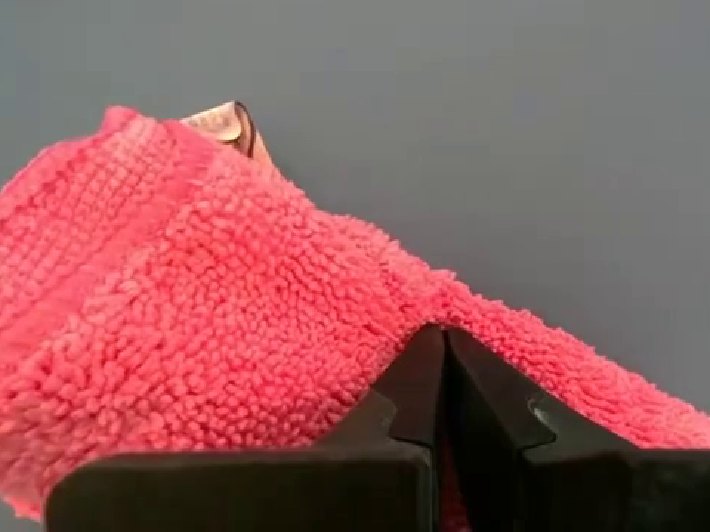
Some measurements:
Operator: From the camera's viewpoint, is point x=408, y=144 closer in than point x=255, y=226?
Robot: No.
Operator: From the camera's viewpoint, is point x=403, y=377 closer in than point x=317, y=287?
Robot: Yes.
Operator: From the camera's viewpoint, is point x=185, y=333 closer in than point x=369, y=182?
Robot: Yes.
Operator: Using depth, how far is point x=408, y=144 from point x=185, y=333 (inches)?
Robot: 2.8
